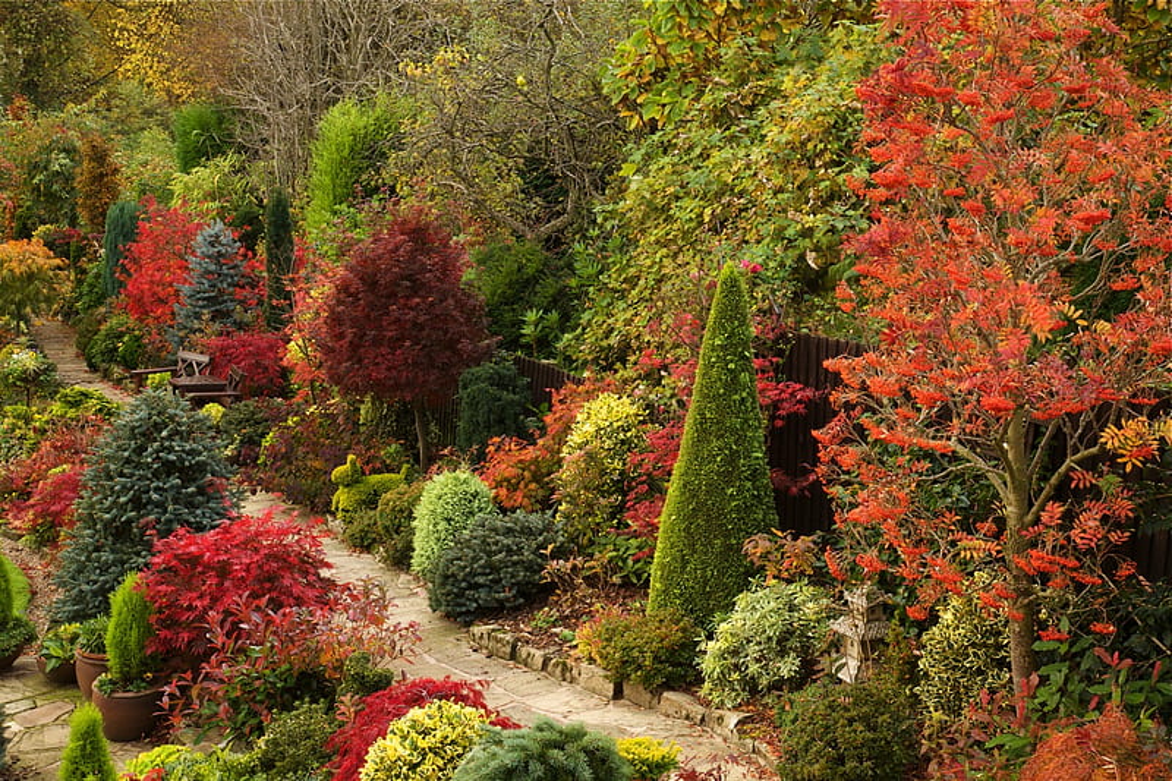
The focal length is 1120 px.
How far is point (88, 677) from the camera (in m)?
7.520
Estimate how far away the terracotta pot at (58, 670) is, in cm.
818.0
